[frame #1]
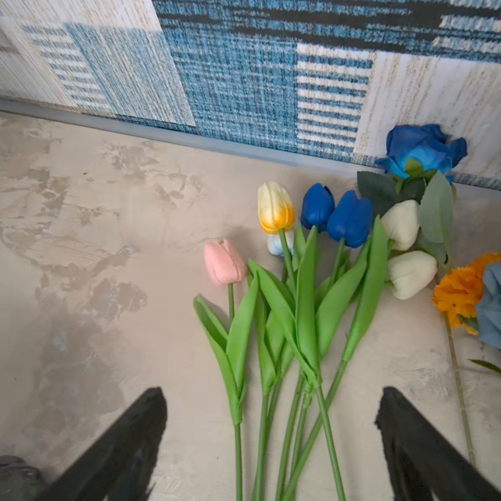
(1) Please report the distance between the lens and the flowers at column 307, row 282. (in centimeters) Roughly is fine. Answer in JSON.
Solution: {"result_cm": 23}
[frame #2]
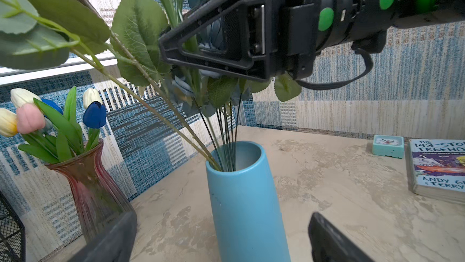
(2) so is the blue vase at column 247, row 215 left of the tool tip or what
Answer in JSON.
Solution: {"result": false}
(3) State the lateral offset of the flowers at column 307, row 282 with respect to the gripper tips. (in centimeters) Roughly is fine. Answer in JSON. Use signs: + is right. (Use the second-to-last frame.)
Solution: {"right_cm": 3}
